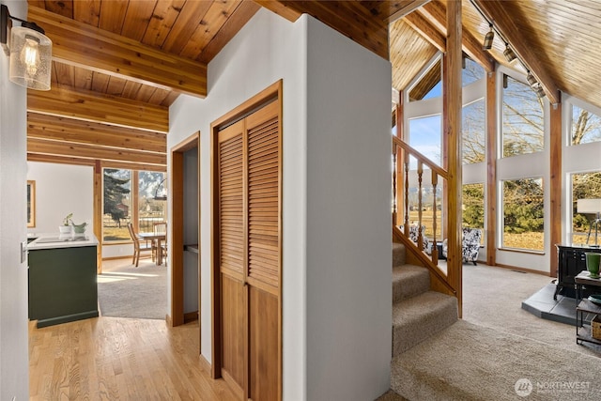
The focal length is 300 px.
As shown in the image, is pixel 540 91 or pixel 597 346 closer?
pixel 597 346

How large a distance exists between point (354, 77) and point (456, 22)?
6.59 feet

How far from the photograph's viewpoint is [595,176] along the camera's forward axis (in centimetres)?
539

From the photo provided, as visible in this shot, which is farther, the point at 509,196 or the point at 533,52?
the point at 509,196

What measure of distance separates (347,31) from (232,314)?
7.05 feet

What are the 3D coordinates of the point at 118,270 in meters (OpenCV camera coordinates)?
(-4.26, 1.65, 6.95)

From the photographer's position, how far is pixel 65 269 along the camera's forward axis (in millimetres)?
3857

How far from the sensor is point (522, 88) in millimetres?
6512

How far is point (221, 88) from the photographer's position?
2.42 meters

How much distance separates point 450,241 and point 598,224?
4.74 m

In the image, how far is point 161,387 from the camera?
2.38m

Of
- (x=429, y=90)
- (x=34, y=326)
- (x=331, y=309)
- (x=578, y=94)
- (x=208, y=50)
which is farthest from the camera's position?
(x=429, y=90)

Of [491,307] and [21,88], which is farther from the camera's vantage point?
[491,307]

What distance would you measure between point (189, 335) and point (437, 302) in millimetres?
2661

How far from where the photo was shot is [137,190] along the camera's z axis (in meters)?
8.69

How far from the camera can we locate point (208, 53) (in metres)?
2.50

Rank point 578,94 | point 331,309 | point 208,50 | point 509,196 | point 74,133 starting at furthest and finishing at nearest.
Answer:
point 509,196 > point 578,94 > point 74,133 > point 208,50 > point 331,309

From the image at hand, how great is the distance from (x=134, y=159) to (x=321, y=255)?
22.1 feet

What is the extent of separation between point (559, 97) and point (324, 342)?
7084 millimetres

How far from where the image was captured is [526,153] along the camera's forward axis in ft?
21.0

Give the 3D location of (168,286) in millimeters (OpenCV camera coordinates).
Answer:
(-1673, 1096, 3758)

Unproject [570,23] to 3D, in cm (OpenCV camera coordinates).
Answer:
(285, -187, 313)

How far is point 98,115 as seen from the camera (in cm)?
335
